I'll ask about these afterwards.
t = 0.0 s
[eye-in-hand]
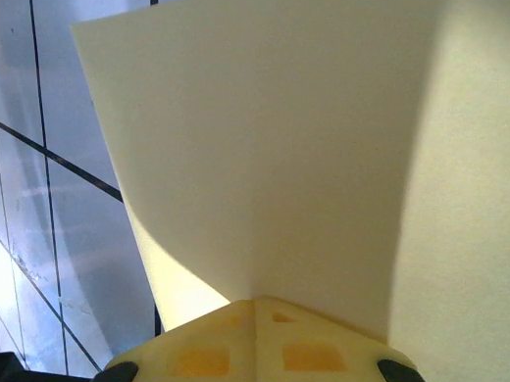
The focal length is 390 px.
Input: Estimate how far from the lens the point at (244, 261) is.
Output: 9.2 centimetres
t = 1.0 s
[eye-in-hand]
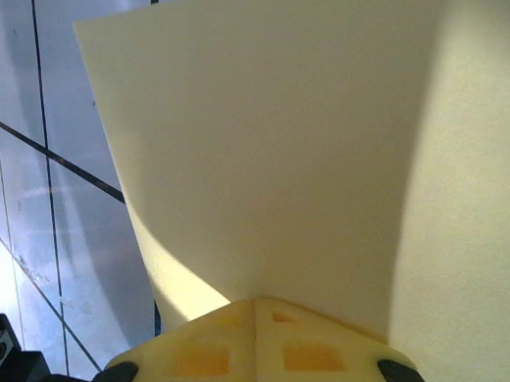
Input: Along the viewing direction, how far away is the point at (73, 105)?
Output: 15.5 centimetres
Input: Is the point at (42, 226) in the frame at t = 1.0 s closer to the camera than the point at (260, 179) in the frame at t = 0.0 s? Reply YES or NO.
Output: NO
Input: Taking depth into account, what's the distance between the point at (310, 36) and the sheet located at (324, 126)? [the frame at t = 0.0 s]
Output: 1.5 centimetres
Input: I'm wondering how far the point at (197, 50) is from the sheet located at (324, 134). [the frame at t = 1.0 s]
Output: 3.8 centimetres
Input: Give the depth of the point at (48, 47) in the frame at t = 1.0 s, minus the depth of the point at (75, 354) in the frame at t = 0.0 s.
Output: -5.0 centimetres
